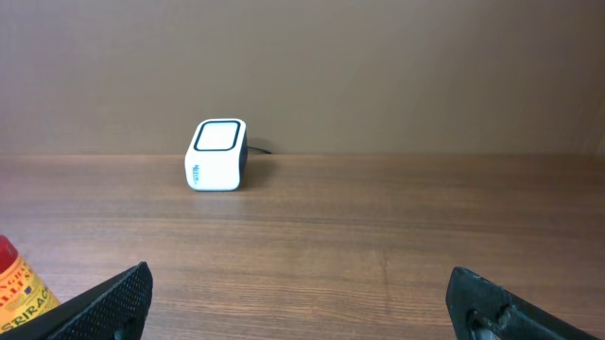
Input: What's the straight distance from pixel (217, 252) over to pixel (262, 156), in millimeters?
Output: about 289mm
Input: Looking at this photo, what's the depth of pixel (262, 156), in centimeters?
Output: about 63.5cm
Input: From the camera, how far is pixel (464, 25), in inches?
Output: about 20.2in
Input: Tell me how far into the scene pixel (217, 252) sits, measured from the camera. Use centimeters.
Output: about 37.9cm
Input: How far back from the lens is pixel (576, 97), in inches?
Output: about 21.7in
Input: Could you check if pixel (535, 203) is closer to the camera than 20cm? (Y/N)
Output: N
